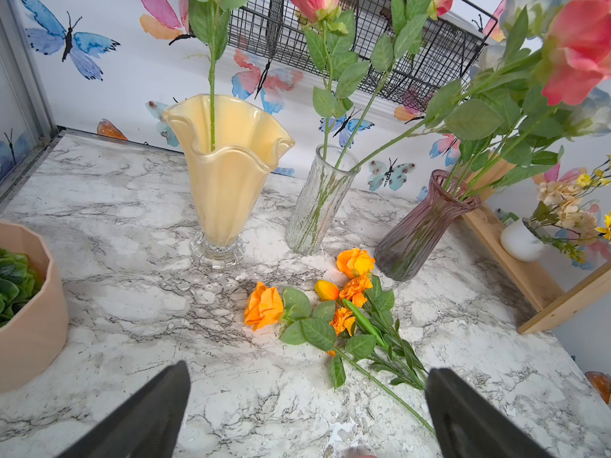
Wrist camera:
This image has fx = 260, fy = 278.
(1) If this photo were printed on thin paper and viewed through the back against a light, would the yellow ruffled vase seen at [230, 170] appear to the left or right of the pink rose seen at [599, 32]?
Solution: Right
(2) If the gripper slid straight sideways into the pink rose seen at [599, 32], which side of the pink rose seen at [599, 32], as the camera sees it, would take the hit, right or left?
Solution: Left
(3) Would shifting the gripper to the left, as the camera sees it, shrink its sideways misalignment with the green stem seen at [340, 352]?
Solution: No
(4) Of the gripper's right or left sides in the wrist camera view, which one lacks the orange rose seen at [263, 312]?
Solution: Right
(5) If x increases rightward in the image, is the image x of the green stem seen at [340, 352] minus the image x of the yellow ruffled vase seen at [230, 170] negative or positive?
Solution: Positive
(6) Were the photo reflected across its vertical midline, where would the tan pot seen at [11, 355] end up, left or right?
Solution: Right
